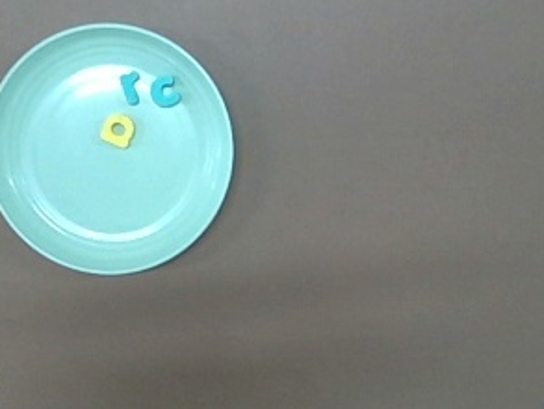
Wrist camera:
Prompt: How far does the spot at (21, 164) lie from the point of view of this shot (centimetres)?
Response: Approx. 56.7 cm

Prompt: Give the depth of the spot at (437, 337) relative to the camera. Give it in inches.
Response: Approx. 24.5 in

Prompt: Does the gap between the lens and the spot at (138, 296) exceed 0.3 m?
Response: Yes

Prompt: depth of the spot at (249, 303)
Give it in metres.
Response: Approx. 0.606 m

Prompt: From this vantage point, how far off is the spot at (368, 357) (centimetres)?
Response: Approx. 62.0 cm

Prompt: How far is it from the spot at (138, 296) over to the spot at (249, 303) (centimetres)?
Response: Approx. 9.3 cm

